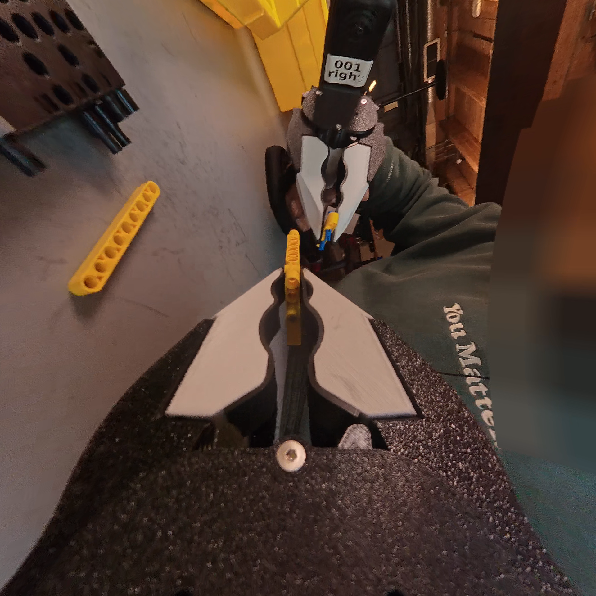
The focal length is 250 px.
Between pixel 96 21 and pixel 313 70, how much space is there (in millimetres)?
335

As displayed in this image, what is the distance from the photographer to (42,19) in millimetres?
83

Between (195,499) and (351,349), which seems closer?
(195,499)

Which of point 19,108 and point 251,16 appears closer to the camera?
point 19,108

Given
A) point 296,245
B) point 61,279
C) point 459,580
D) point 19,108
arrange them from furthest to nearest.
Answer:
point 296,245
point 61,279
point 19,108
point 459,580

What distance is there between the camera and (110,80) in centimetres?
10.2

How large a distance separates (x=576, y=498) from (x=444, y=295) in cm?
18.3

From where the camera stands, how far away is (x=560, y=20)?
2423 mm

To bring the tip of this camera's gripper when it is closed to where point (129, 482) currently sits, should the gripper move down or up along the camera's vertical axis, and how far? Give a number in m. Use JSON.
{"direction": "down", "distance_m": 0.052}

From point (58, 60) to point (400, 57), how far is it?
22.389ft

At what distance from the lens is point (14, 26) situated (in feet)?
0.246

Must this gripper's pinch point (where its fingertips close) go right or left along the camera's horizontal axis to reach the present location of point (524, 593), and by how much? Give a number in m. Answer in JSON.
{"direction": "right", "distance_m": 0.033}

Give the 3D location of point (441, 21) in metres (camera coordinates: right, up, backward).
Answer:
(2.615, 5.034, -4.554)

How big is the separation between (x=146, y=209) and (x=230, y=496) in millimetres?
133

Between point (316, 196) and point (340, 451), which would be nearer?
point (340, 451)

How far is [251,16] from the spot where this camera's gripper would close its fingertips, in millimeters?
284

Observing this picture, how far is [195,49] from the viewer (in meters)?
0.212

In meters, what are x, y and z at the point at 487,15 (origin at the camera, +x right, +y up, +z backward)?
(2.830, 4.222, -3.740)

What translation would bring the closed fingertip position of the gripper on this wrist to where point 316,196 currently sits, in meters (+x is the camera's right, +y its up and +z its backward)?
(0.016, 0.072, -0.061)

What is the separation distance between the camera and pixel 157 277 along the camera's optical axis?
0.135 metres

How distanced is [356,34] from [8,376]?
284 millimetres

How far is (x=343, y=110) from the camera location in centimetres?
23.6

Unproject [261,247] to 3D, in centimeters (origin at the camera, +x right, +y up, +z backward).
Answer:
(-3.8, 5.3, -26.0)

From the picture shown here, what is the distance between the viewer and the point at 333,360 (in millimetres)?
79

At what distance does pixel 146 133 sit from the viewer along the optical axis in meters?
0.146

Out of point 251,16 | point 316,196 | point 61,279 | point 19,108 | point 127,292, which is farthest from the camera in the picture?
point 251,16
